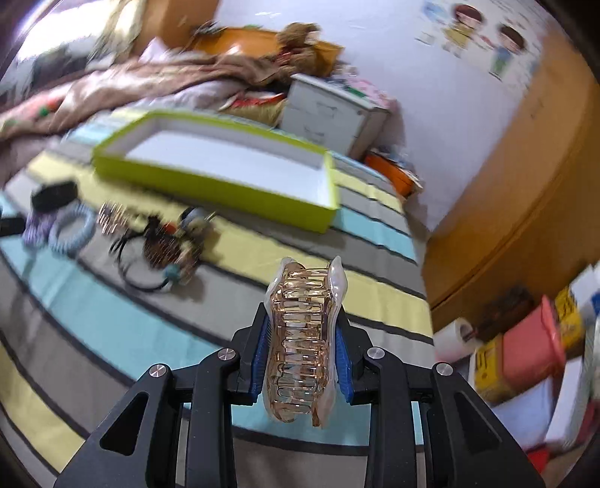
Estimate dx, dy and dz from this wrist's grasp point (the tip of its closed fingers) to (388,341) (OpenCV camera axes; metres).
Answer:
(0.074, 0.038, 0.043)

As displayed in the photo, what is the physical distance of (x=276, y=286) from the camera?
0.116 metres

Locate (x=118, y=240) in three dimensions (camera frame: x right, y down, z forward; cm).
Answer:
(-14.8, -1.0, 14.8)

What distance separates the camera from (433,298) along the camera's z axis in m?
0.709

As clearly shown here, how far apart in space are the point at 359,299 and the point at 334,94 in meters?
0.948

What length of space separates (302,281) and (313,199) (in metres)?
0.173

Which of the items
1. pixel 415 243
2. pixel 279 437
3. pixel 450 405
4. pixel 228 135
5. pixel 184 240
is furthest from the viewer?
pixel 415 243

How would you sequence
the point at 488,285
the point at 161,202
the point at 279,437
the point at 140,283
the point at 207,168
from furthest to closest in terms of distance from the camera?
the point at 488,285 > the point at 207,168 > the point at 161,202 > the point at 140,283 > the point at 279,437

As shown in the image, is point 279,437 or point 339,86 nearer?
point 279,437

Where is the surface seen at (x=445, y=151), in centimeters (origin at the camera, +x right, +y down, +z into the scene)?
(84.8, -57.9, 104.5)

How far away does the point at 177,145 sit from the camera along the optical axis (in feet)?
0.847

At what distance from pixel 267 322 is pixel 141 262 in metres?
0.119

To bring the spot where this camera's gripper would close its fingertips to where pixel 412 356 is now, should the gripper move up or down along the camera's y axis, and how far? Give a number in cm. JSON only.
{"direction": "down", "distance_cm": 5.4}

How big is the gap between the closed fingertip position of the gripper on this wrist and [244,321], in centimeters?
4.3

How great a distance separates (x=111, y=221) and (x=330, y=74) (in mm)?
1416

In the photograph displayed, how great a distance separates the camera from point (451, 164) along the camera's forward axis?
3.471 feet

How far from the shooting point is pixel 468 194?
3.166ft

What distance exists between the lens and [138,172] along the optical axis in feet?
0.580

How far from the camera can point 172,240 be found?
0.155 metres

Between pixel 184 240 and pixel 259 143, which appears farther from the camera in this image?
pixel 259 143

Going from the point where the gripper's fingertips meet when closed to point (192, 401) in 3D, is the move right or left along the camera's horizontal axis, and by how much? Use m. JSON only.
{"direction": "left", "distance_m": 0.031}

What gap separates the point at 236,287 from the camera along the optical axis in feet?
0.533

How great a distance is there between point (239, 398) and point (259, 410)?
69mm

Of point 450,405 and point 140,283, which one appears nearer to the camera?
point 450,405

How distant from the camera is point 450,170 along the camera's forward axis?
42.48 inches

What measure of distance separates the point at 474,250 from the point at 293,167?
66.0 cm

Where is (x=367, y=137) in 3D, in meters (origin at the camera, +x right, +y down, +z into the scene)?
(0.349, -0.576, 1.028)
